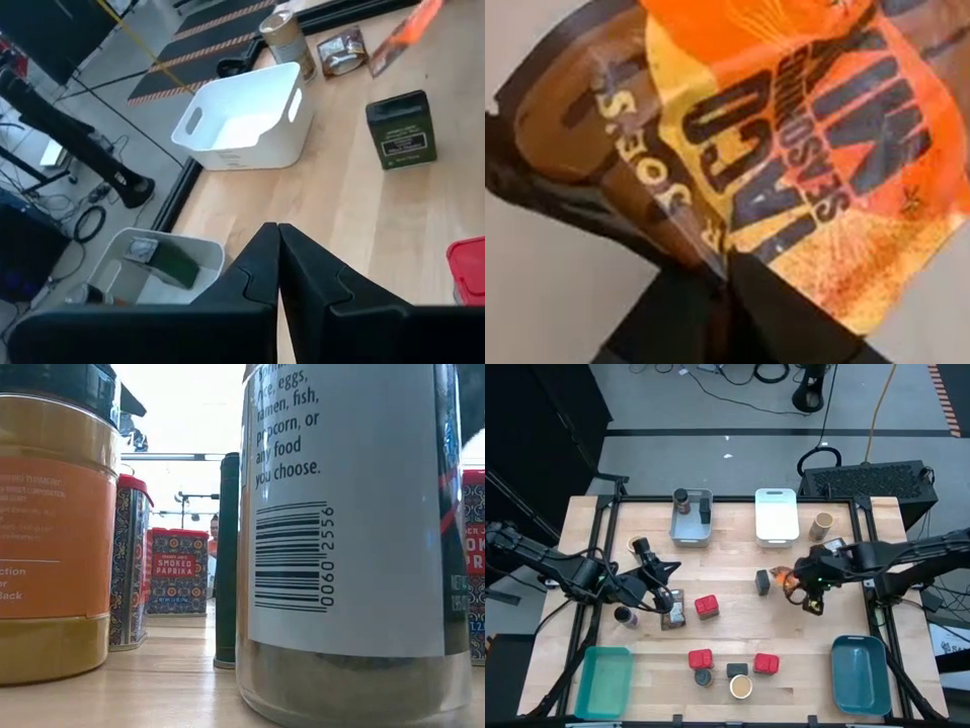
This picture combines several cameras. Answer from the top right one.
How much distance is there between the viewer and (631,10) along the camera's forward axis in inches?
4.11

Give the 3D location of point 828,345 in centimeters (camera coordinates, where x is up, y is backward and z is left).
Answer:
(-1.7, -7.6, -1.0)

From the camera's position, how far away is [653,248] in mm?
98

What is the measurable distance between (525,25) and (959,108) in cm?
16.7

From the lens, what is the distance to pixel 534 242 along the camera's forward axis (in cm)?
24.7

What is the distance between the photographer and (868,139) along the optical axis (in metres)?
0.127

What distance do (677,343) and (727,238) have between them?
0.108 ft

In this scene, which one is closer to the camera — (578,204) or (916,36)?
(578,204)

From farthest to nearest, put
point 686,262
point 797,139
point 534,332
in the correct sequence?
point 534,332 > point 797,139 > point 686,262

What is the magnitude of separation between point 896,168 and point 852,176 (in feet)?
0.037

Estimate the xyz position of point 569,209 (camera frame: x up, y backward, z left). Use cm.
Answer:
(-0.4, -10.0, 2.3)

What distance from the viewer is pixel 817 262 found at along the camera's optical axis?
118 mm

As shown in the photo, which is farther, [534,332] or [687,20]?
[534,332]

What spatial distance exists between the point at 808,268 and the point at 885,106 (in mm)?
34

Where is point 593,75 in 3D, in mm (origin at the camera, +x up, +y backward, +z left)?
(15, -98, 19)

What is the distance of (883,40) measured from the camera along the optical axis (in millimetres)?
132

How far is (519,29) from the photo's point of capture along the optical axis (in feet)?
0.829

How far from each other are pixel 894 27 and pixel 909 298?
14.1cm

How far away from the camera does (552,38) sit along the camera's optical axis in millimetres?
102

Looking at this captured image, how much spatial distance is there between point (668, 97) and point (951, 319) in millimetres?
186

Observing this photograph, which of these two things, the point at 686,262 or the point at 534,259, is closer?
the point at 686,262

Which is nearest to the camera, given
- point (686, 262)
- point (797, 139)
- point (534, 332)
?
point (686, 262)

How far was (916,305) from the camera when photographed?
25.4cm
